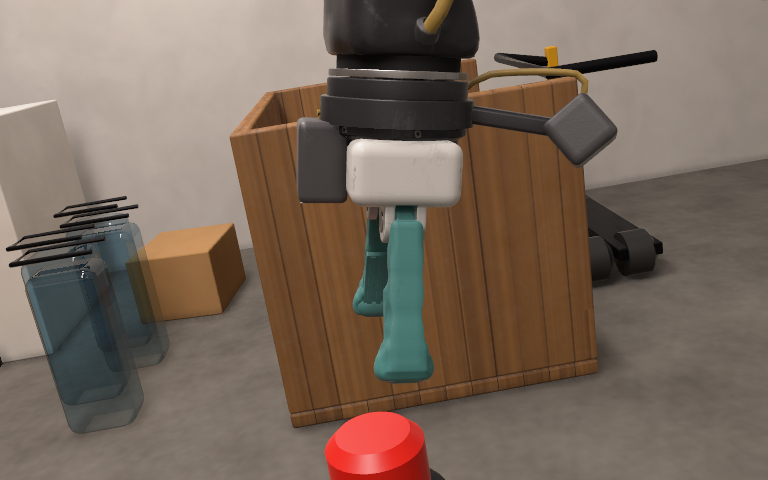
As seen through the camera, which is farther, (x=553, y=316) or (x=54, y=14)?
(x=54, y=14)

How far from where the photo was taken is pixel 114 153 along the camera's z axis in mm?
3911

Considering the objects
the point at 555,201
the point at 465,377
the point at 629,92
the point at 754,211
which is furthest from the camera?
the point at 629,92

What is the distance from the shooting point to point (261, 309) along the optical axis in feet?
10.363

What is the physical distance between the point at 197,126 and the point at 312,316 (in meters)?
2.188

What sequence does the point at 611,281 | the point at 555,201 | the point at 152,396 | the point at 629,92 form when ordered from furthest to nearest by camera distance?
the point at 629,92, the point at 611,281, the point at 152,396, the point at 555,201

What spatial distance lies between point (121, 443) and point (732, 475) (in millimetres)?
1729

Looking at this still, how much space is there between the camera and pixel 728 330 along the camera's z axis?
2330 millimetres

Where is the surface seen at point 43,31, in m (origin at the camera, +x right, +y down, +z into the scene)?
(-1.762, -1.079, 3.707)

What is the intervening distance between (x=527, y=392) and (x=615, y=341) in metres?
0.420

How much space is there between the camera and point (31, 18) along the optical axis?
3.684 metres

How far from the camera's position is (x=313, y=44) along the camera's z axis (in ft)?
12.604

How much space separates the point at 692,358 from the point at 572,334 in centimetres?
39.2

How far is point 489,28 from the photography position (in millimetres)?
3899

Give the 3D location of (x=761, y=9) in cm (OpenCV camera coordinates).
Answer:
(210.8, -128.7, 399.9)

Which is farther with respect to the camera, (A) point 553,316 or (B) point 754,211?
(B) point 754,211

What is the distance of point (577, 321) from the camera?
7.012ft

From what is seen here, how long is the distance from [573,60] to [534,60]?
791mm

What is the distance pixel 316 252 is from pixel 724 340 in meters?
1.327

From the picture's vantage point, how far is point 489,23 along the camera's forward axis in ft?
12.767

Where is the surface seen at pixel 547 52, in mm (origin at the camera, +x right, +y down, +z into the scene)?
(752, -863, 3297)

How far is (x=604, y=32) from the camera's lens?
395.9cm

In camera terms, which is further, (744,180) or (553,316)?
(744,180)
